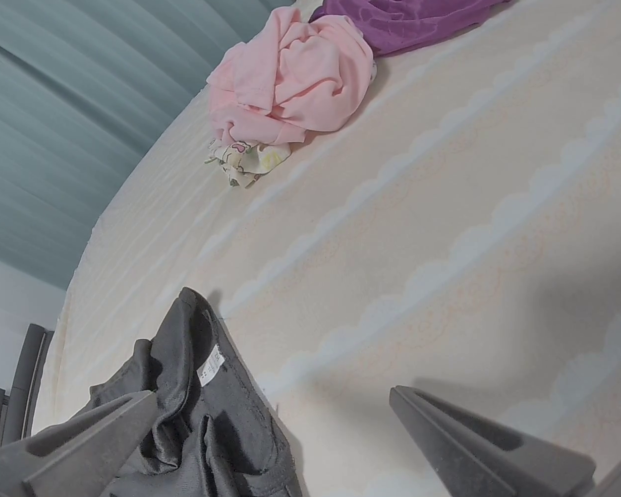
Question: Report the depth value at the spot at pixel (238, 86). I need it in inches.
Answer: 9.4 in

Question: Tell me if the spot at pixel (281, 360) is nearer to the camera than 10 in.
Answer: yes

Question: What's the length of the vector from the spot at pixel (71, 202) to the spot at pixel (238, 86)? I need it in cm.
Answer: 197.1 cm

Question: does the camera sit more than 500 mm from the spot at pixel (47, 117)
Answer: yes

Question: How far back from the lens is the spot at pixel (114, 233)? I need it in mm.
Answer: 649 mm

